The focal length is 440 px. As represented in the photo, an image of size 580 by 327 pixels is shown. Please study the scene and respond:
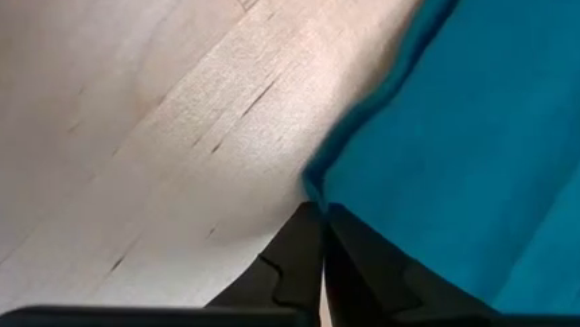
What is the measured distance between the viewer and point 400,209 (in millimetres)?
136

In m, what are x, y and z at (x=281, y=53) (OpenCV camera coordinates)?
(-0.002, -0.025, 0.097)

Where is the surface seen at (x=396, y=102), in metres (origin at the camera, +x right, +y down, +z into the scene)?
(0.030, -0.017, 0.124)

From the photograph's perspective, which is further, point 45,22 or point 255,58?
point 255,58

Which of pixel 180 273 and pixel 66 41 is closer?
pixel 66 41

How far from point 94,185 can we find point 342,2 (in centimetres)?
6.9

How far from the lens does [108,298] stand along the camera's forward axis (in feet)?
0.289

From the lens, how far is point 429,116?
0.134 m

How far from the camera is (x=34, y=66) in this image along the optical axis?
0.223 feet

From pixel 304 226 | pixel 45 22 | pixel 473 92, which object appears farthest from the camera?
pixel 473 92

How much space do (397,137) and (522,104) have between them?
0.223 ft

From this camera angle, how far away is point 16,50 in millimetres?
66

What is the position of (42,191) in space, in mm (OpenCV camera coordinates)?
(-43, 5, 75)

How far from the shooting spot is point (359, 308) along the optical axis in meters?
0.072

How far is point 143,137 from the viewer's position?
0.083 metres

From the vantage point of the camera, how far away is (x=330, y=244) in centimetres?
8.7

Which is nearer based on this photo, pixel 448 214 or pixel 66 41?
pixel 66 41

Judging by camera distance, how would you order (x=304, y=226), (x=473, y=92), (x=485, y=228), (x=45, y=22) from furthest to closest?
(x=485, y=228) > (x=473, y=92) > (x=304, y=226) > (x=45, y=22)

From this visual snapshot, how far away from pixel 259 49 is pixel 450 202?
94 millimetres

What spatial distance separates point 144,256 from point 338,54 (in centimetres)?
6.5

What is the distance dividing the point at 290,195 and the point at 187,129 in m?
0.034

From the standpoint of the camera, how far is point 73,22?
0.070 meters

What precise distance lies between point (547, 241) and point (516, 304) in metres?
0.033
